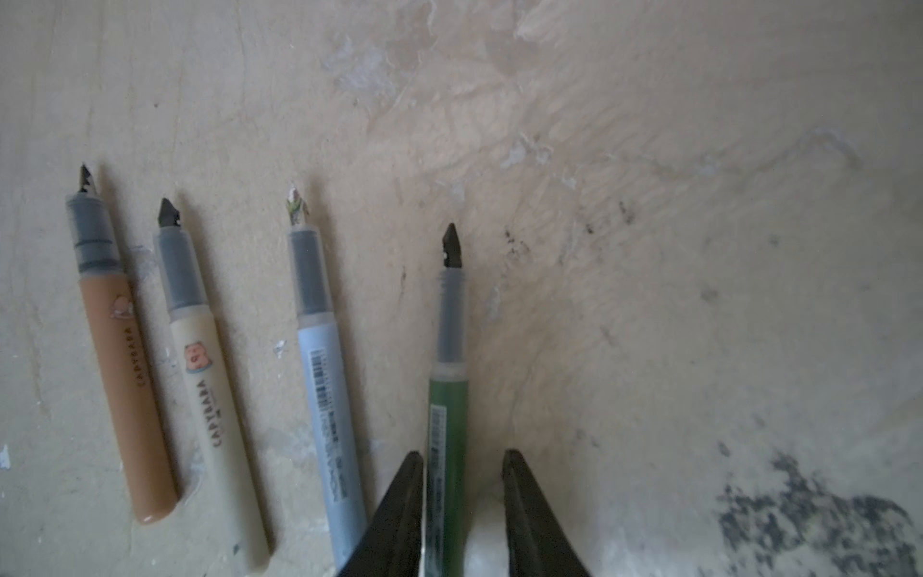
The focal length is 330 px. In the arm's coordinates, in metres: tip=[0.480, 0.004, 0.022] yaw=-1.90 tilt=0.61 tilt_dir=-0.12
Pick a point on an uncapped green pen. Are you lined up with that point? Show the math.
Uncapped green pen: at (449, 390)
Going straight down, the gripper lands at: (457, 472)
Offset right in the picture: about -0.002 m
Offset up in the picture: about 0.022 m
Picture right, in the arm's axes = (cos(yaw), sin(yaw)) = (cos(-1.90), sin(-1.90)) = (-0.323, -0.946)
Picture up, in the arm's axes = (-sin(yaw), cos(yaw)) = (0.946, -0.323)
Move = offset right * picture right + offset up * picture up = -0.002 * (-0.323, -0.946) + 0.022 * (0.946, -0.323) = (0.021, -0.005) m
New position = tip + move = (0.480, 0.004) + (0.021, -0.005) = (0.501, -0.001) m
Distance to move = sqrt(0.021^2 + (-0.005)^2) = 0.022 m
Lined up (within 0.02 m)? 0.022 >= 0.02, so no
